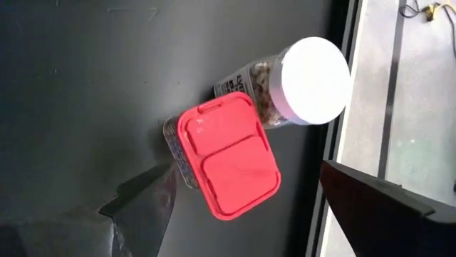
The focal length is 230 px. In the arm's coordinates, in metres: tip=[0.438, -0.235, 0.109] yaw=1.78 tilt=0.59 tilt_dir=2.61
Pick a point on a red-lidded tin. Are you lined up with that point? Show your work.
Red-lidded tin: pixel (228, 164)
Going straight down, the gripper lands at: (233, 165)
Offset right in the picture ≈ -0.003 m
Offset up in the picture ≈ 0.001 m
Picture right, in the arm's axes = (cos(yaw), sin(yaw)) = (cos(1.78), sin(1.78)) = (-0.208, 0.978)
Picture up, in the arm's axes = (-sin(yaw), cos(yaw)) = (-0.978, -0.208)
Move = offset right × picture right + offset up × picture up = -0.003 × (-0.208, 0.978) + 0.001 × (-0.978, -0.208) = (0.000, -0.003) m
Goal = tip + move = (0.438, -0.235) + (0.000, -0.003) = (0.438, -0.238) m
Length of the move = √(0.000² + (-0.003)²) = 0.003 m
Lined up (within 0.02 m)? 0.003 < 0.02, so yes
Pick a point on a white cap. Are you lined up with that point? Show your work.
White cap: pixel (313, 80)
Going straight down, the gripper lands at: (233, 165)
Offset right in the picture ≈ 0.030 m
Offset up in the picture ≈ 0.045 m
Picture right, in the arm's axes = (cos(yaw), sin(yaw)) = (cos(1.78), sin(1.78)) = (-0.208, 0.978)
Picture up, in the arm's axes = (-sin(yaw), cos(yaw)) = (-0.978, -0.208)
Move = offset right × picture right + offset up × picture up = 0.030 × (-0.208, 0.978) + 0.045 × (-0.978, -0.208) = (-0.050, 0.020) m
Goal = tip + move = (0.438, -0.235) + (-0.050, 0.020) = (0.388, -0.215) m
Length of the move = √((-0.050)² + 0.020²) = 0.054 m
Lined up (within 0.02 m)? 0.054 ≥ 0.02, so no
